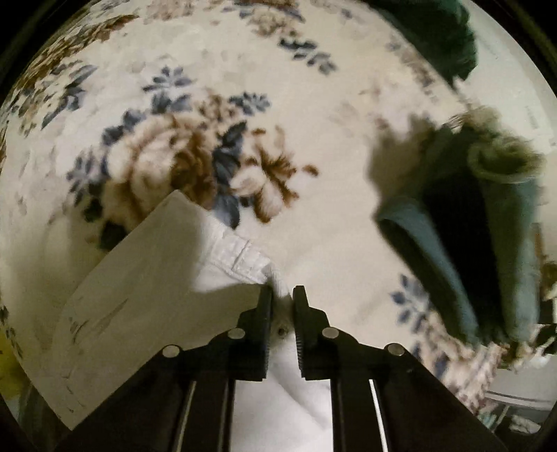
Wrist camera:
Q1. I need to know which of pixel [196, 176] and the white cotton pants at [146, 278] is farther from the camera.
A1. Pixel [196, 176]

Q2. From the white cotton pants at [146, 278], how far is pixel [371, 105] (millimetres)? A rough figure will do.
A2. 384 mm

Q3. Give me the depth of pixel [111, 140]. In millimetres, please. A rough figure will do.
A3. 179 mm

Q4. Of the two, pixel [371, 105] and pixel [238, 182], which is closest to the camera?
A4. Pixel [238, 182]

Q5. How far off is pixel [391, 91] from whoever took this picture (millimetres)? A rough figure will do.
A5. 314 mm

